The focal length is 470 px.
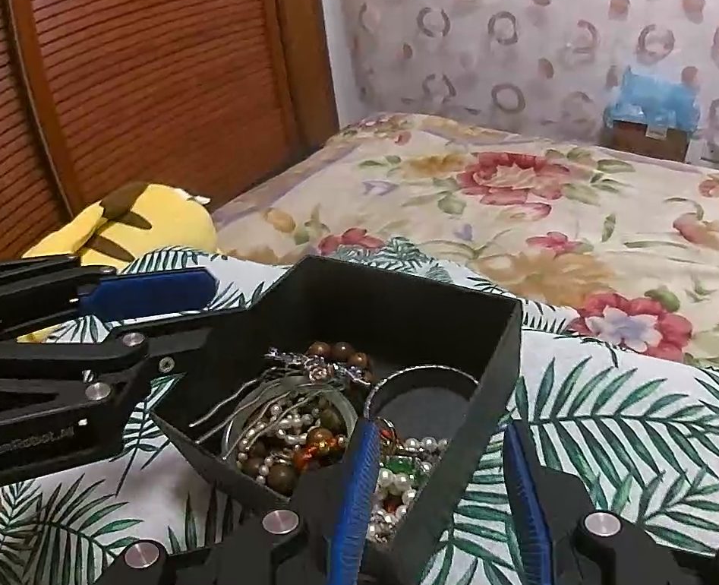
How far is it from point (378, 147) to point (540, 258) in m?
0.642

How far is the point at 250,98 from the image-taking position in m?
1.174

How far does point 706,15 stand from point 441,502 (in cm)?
198.0

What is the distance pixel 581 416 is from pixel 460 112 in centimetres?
203.4

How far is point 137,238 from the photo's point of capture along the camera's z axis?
67.8cm

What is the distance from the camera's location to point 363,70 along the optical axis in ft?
6.984

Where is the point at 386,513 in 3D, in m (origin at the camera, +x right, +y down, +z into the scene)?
(0.009, 0.091, 0.179)

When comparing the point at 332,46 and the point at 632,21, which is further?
the point at 332,46

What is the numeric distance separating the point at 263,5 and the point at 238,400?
1.224 meters

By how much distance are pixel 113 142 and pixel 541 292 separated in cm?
89.4

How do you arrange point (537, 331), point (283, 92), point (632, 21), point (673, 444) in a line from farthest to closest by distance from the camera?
point (632, 21)
point (283, 92)
point (537, 331)
point (673, 444)

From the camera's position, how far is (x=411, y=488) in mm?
184

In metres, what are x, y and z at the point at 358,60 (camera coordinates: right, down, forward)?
(-0.041, -1.137, 2.108)

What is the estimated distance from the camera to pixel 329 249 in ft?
2.971

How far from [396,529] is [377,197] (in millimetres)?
964

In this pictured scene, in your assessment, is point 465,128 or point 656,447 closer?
point 656,447

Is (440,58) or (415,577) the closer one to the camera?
(415,577)

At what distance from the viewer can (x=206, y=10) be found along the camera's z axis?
3.136 ft

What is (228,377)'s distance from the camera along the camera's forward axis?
0.760 feet

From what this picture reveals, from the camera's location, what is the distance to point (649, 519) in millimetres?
155

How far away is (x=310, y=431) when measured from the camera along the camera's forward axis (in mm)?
224

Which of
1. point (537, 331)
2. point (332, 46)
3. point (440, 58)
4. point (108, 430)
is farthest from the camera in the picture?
point (332, 46)

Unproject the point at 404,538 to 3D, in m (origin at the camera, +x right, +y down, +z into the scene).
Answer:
(0.012, 0.080, 0.137)
